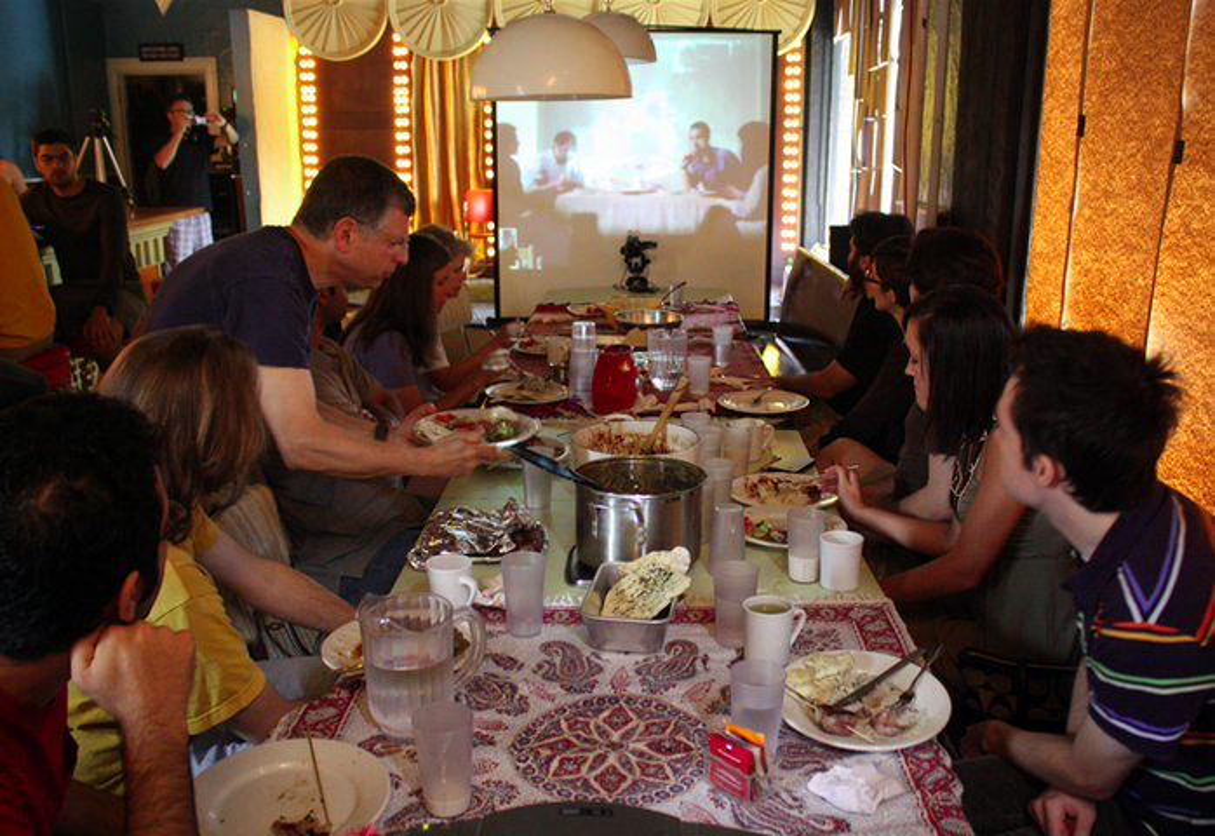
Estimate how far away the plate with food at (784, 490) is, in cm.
216.6
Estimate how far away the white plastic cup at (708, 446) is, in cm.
227.5
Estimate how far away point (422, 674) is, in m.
1.27
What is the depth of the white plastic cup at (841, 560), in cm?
168.4
